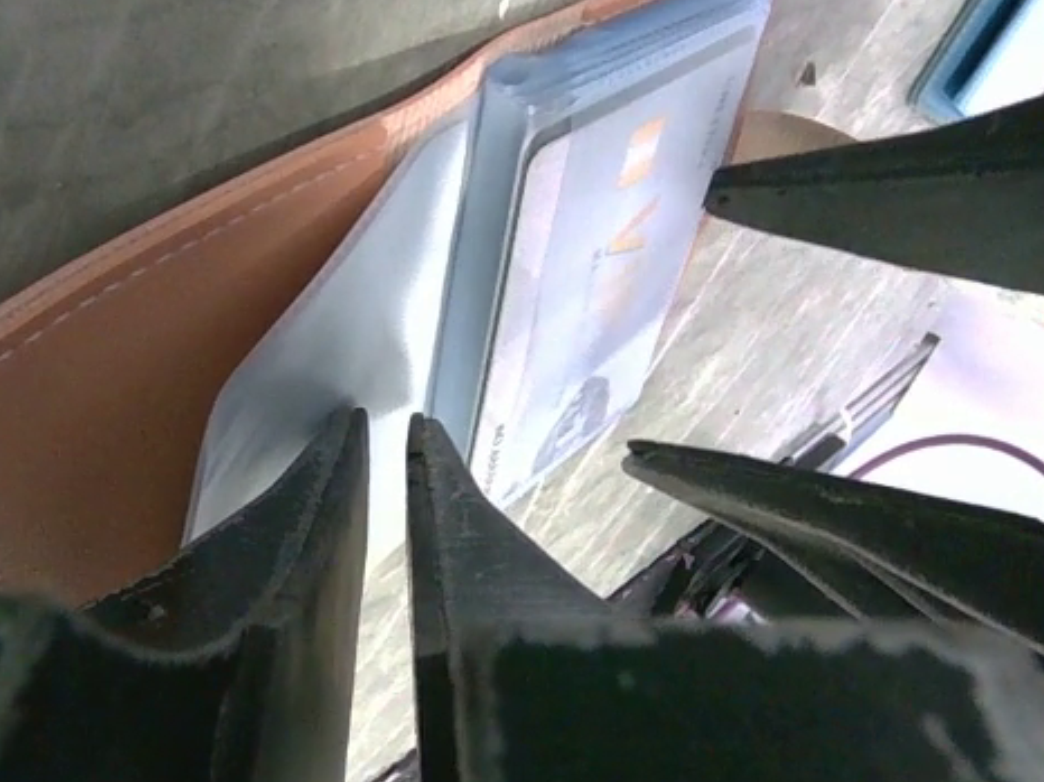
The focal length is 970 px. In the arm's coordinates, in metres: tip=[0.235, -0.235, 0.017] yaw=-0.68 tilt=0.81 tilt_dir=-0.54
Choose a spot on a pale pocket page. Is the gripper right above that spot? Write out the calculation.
Pale pocket page: at (330, 326)
Spot straight below the gripper: (346, 401)
Offset right in the picture ≈ -0.007 m
Offset up in the picture ≈ 0.026 m
Picture right, in the arm's axes = (cos(yaw), sin(yaw)) = (cos(-0.68), sin(-0.68)) = (0.778, -0.629)
Picture up, in the arm's axes = (-sin(yaw), cos(yaw)) = (0.629, 0.778)
Move = offset right · picture right + offset up · picture up = -0.007 · (0.778, -0.629) + 0.026 · (0.629, 0.778) = (0.011, 0.025) m
Goal = tip + move = (0.235, -0.235) + (0.011, 0.025) = (0.246, -0.210) m
Length of the move = √(0.011² + 0.025²) = 0.027 m
Lined up (within 0.02 m)? 0.027 ≥ 0.02, so no
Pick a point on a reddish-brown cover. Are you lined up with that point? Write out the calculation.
Reddish-brown cover: at (61, 426)
Spot straight below the gripper: (346, 401)
Offset right in the picture ≈ -0.044 m
Offset up in the picture ≈ 0.037 m (measured parallel to the ground, though from here the point appears below the landing spot)
Picture right, in the arm's axes = (cos(yaw), sin(yaw)) = (cos(-0.68), sin(-0.68)) = (0.778, -0.629)
Picture up, in the arm's axes = (-sin(yaw), cos(yaw)) = (0.629, 0.778)
Move = offset right · picture right + offset up · picture up = -0.044 · (0.778, -0.629) + 0.037 · (0.629, 0.778) = (-0.011, 0.056) m
Goal = tip + move = (0.235, -0.235) + (-0.011, 0.056) = (0.224, -0.179) m
Length of the move = √((-0.011)² + 0.056²) = 0.057 m
Lined up (within 0.02 m)? 0.057 ≥ 0.02, so no
